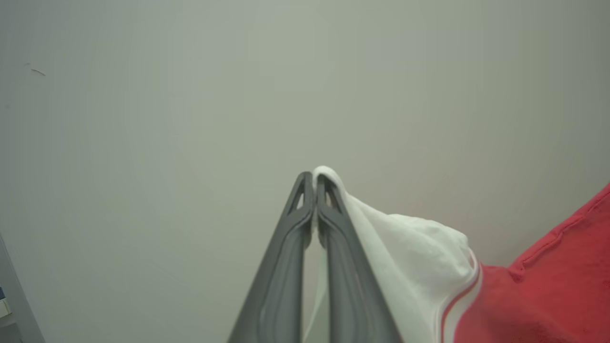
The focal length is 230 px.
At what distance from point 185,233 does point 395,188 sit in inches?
11.67

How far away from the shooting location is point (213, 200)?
0.321m

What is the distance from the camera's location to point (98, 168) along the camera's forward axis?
32.8 cm

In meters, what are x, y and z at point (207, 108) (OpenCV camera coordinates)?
(-0.138, -0.076, 0.325)

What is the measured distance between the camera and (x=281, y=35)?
32.4 centimetres

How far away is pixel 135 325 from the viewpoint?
31.7cm

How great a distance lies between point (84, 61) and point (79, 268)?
0.311 metres

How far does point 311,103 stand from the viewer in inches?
12.58

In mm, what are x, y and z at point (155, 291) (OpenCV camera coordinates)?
(-212, 182, 319)

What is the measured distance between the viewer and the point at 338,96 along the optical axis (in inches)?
12.53

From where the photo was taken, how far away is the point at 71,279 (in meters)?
0.323

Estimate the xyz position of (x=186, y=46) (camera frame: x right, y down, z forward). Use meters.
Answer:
(-0.172, -0.168, 0.330)

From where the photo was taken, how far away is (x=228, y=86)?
1.066 ft

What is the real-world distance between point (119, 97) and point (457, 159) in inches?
19.65

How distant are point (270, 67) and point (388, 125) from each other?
7.09 inches

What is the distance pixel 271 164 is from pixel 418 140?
0.663 feet

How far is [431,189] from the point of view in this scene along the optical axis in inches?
12.65

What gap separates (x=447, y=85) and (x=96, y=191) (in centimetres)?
52.1
